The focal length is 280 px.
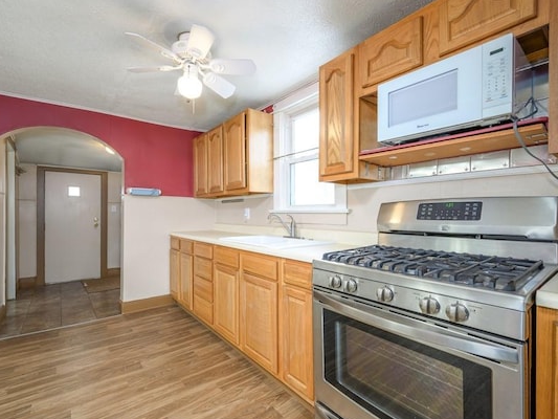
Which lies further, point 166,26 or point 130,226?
point 130,226

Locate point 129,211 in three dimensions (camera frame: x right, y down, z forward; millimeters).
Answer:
(-1754, 14, 3132)

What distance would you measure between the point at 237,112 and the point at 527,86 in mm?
2491

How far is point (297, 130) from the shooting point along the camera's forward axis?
2.72 m

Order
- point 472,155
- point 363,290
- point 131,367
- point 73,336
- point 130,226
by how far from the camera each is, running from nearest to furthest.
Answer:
1. point 363,290
2. point 472,155
3. point 131,367
4. point 73,336
5. point 130,226

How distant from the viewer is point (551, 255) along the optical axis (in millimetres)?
1201

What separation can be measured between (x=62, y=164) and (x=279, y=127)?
3.99 meters

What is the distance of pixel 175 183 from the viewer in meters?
3.50

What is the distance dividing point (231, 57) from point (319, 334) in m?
1.92

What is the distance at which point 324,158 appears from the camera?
1.87 meters

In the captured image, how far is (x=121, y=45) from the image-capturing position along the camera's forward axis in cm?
179

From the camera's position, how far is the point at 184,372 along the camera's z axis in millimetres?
1984

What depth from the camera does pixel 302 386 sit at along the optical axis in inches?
63.3

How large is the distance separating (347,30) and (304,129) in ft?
3.32

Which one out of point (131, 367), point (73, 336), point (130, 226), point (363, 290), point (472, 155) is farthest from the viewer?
point (130, 226)

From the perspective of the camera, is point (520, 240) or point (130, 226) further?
point (130, 226)

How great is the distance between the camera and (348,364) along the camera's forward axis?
1339mm

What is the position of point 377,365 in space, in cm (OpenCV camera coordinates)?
(41, 66, 121)

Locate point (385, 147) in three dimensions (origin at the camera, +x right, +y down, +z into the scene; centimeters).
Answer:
(58, -35, 156)

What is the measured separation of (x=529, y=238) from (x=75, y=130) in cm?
372

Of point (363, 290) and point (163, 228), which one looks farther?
point (163, 228)

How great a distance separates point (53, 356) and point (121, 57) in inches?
94.2

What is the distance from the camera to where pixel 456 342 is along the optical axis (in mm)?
956
